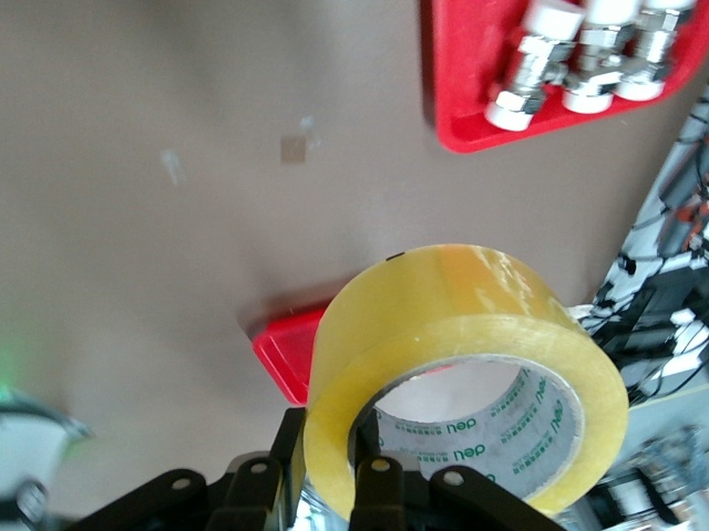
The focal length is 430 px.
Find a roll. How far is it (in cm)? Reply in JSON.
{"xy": [454, 306], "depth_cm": 12.6}
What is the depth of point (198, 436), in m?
0.860
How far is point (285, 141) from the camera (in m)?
0.407
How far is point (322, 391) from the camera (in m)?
0.132
